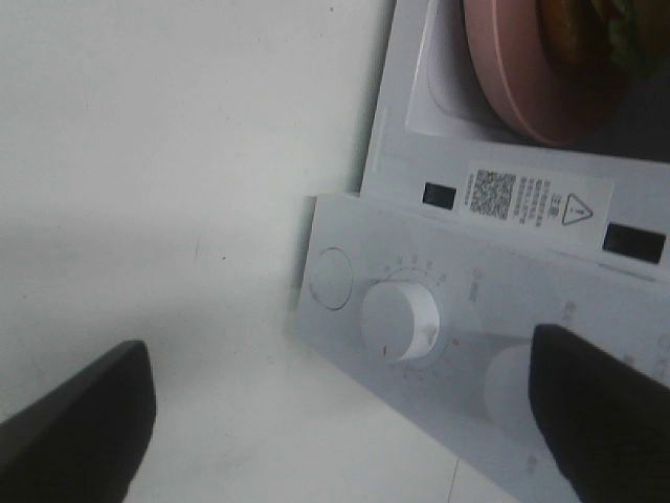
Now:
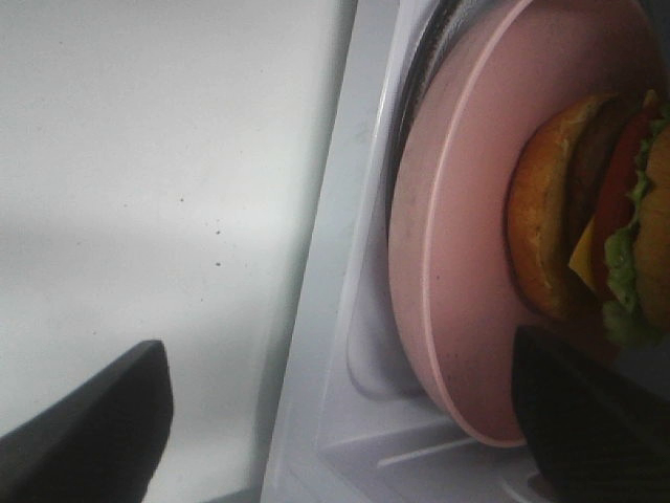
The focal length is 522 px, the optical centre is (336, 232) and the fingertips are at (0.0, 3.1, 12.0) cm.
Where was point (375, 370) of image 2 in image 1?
[450, 100]
